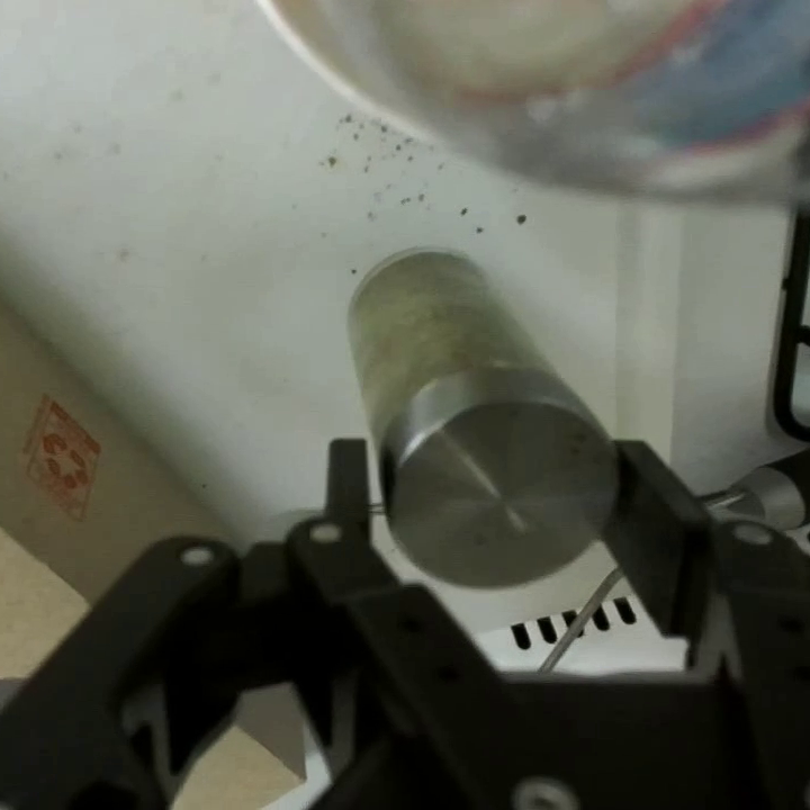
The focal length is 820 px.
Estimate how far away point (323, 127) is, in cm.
21.8
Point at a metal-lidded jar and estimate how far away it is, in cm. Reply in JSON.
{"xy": [494, 446], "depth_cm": 15.2}
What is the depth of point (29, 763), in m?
0.081
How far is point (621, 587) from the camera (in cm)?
32.7
